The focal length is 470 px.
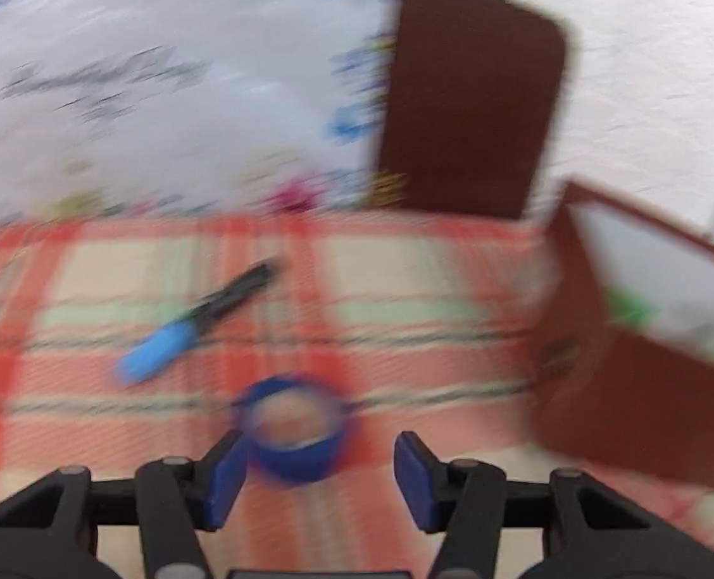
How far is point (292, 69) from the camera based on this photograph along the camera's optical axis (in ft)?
1.189

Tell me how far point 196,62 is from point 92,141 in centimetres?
10.9

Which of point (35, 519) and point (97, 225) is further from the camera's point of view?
point (97, 225)

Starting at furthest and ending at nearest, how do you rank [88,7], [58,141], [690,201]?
[690,201] > [58,141] > [88,7]

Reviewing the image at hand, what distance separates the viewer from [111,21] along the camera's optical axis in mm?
292

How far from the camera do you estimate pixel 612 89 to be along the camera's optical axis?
1.551 feet

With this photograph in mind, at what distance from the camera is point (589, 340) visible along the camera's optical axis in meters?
0.209

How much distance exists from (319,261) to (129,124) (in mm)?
199

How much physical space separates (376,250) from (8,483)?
29.3cm

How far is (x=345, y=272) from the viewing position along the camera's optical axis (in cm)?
33.2

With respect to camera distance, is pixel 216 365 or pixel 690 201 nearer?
pixel 216 365

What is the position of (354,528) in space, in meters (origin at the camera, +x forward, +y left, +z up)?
(0.179, 0.000, -0.099)

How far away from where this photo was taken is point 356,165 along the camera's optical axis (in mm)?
428

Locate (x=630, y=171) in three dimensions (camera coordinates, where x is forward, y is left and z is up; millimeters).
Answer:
(551, -372, 166)

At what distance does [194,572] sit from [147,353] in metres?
0.191

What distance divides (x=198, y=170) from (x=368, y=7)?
0.204 metres

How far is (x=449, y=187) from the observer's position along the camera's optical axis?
467 millimetres

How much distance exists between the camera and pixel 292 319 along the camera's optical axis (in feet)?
0.925

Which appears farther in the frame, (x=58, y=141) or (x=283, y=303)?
(x=58, y=141)

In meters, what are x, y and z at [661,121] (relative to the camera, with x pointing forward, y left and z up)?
(0.516, -0.415, 0.236)

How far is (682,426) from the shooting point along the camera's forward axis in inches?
8.16

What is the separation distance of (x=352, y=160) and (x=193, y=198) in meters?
0.147

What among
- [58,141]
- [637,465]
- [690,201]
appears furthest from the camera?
[690,201]
